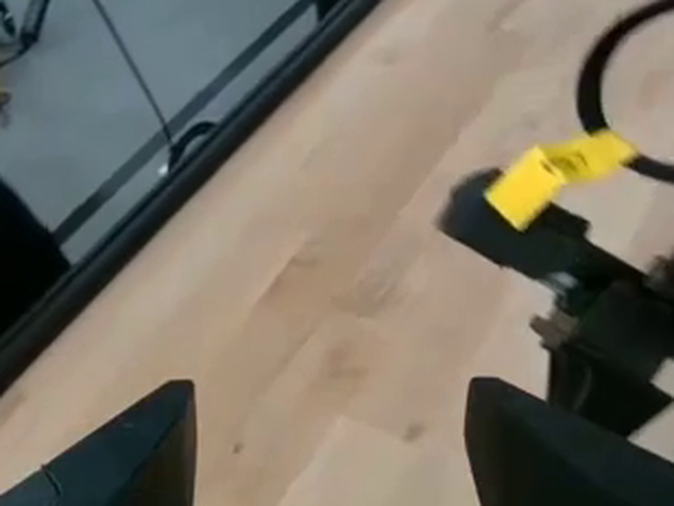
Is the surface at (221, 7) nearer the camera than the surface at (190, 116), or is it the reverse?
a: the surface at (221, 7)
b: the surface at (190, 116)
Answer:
b
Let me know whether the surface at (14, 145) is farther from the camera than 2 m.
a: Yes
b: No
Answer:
a
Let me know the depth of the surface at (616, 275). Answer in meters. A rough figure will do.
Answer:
0.2 m
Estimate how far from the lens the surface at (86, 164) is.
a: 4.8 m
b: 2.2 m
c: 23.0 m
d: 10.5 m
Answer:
b
